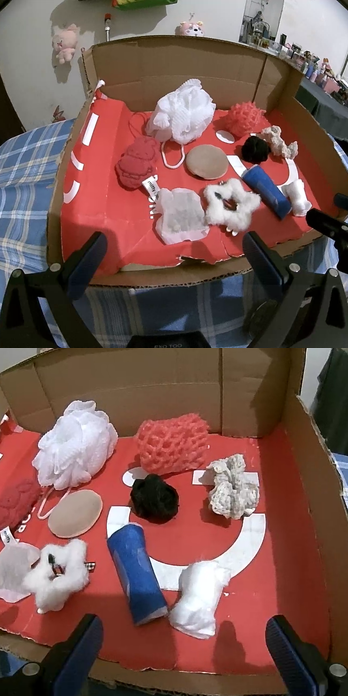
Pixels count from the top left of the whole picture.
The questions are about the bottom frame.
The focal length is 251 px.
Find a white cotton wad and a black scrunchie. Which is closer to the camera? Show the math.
White cotton wad: at (199, 599), depth: about 15.4 cm
Black scrunchie: at (154, 498), depth: about 18.8 cm
Depths: 15.4 < 18.8
Answer: white cotton wad
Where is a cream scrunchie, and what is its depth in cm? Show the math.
Location: (232, 491)
Opposite edges: (214, 487), (257, 485)
Span in pixels = sqrt((257 - 214)^2 + (487 - 485)^2) = 43 px
Physical span: about 3.4 cm
Depth = focal length * physical span / span in pixels = 251 * 3.4 / 43 = 19.8 cm
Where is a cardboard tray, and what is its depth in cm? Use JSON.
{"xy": [339, 577], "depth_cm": 11.8}
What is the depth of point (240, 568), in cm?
18.4
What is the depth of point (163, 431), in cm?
19.5
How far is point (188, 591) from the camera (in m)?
0.159
